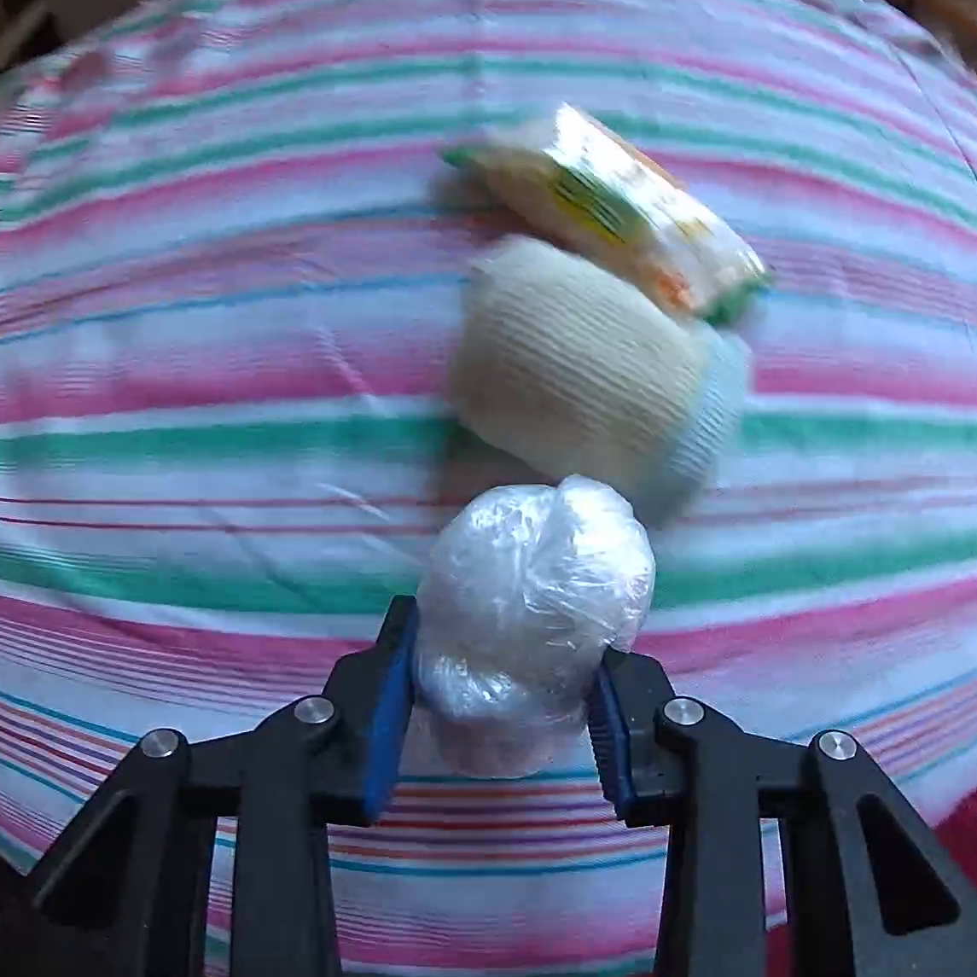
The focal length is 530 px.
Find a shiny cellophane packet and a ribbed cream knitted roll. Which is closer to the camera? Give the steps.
Shiny cellophane packet: at (617, 213), depth ≈ 14.3 cm
Ribbed cream knitted roll: at (583, 371), depth ≈ 11.0 cm
Compare the depths: 11.0 < 14.3
Closer to the camera: ribbed cream knitted roll
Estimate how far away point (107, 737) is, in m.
0.122
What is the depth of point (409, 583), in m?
0.138
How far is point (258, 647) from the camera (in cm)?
13.3
